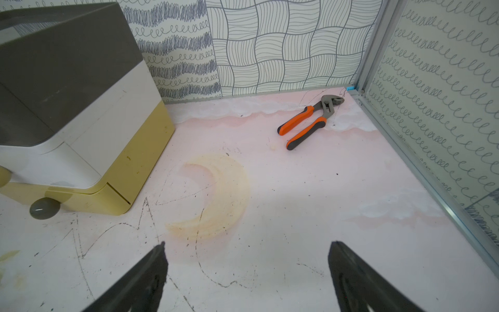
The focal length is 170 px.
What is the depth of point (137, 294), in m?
0.071
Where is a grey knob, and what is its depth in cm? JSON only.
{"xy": [45, 207], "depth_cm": 24.1}
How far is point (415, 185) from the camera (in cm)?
27.2
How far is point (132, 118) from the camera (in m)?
0.275
